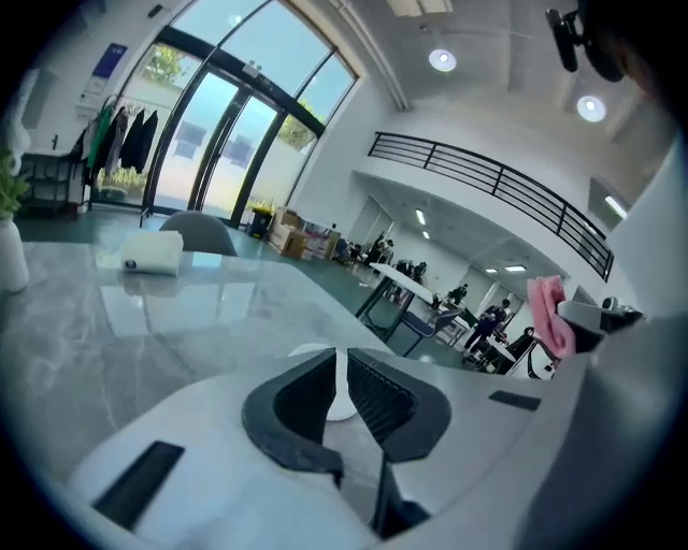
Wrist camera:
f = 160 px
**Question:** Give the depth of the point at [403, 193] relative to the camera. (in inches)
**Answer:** 170.3

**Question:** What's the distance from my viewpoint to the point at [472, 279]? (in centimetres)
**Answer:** 531.5

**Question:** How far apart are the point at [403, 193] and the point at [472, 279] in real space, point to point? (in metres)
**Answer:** 4.309

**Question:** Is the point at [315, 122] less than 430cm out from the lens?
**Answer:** yes

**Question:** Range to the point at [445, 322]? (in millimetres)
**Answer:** 1324

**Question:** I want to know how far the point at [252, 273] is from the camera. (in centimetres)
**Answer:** 47.7

